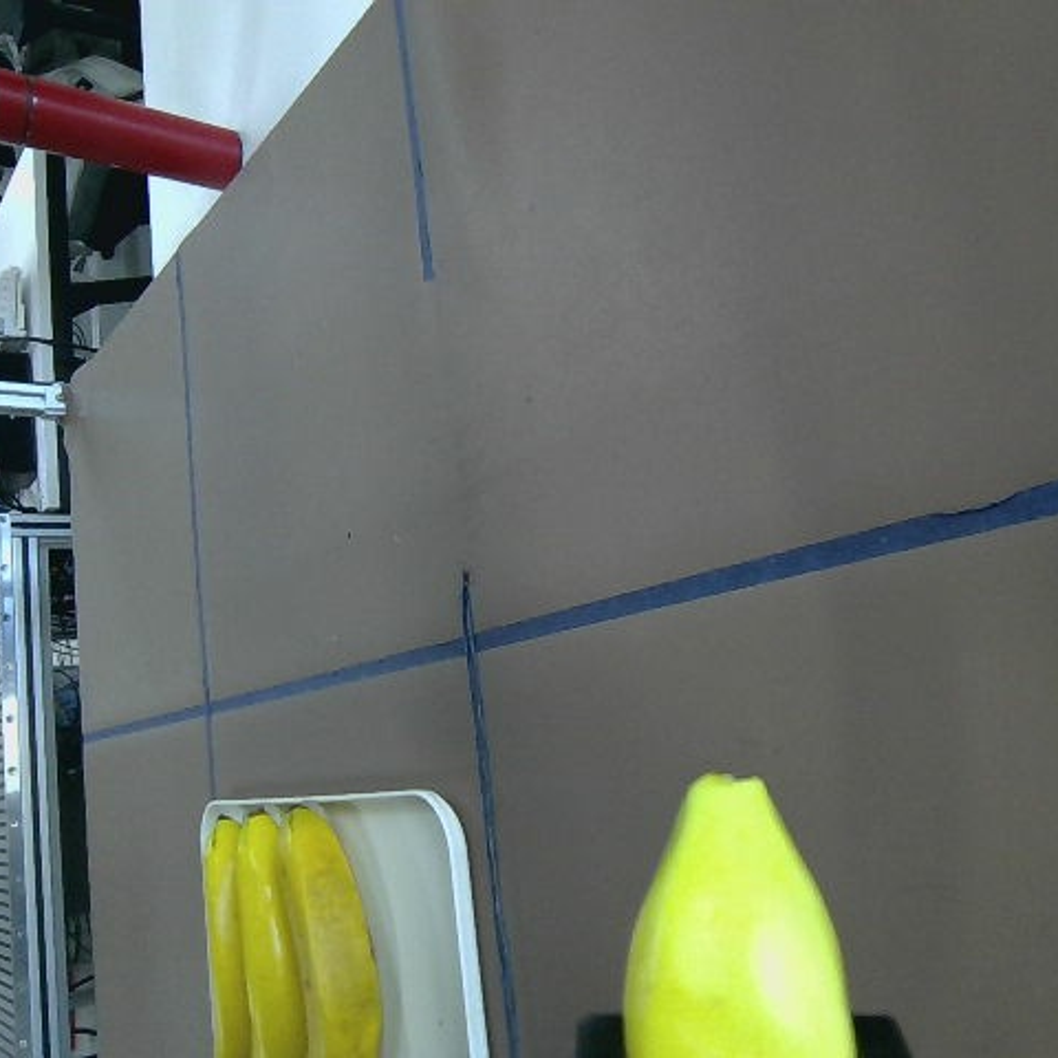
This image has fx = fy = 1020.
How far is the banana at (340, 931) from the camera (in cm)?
58.3
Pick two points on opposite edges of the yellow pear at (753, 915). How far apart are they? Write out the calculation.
Real size: about 2.6 cm
Endpoints: (640, 915), (827, 915)
Size in the image = 827 - 640 = 187 px
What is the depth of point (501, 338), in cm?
51.8
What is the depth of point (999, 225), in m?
0.32
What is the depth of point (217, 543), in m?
0.81
